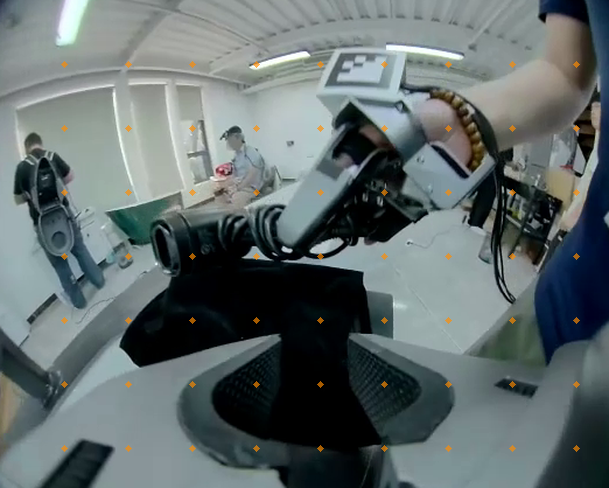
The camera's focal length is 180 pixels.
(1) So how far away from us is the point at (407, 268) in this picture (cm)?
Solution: ~151 cm
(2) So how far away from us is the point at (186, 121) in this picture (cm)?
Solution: ~307 cm
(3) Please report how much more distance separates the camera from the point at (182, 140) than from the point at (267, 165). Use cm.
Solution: ~71 cm
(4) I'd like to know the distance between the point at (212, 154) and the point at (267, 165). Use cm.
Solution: ~257 cm
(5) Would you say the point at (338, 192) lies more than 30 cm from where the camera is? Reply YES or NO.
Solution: NO
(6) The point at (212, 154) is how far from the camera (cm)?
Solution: ~387 cm
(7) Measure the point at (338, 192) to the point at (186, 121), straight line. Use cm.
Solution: ~471 cm
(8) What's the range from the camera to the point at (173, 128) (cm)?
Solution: ~280 cm
